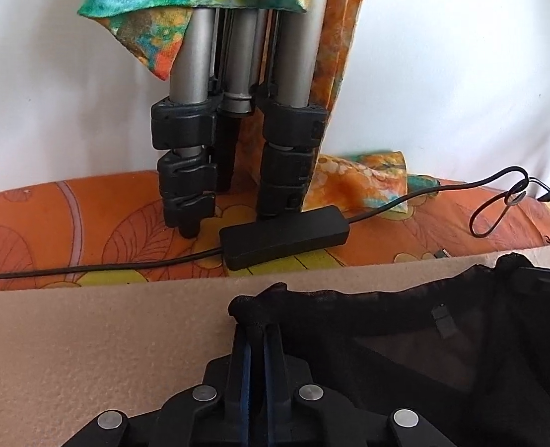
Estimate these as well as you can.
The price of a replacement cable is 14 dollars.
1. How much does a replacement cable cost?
14 dollars
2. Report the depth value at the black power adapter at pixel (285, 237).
approx. 16.0 centimeters
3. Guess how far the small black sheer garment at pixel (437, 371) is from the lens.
approx. 11.5 centimeters
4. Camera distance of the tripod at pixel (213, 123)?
approx. 12.3 centimeters
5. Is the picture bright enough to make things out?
Yes, it's well lit
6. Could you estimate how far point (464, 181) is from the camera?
approx. 27.2 centimeters
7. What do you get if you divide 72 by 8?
9
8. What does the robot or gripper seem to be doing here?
Handling a sheer black cloth
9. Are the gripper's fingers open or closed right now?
Closed
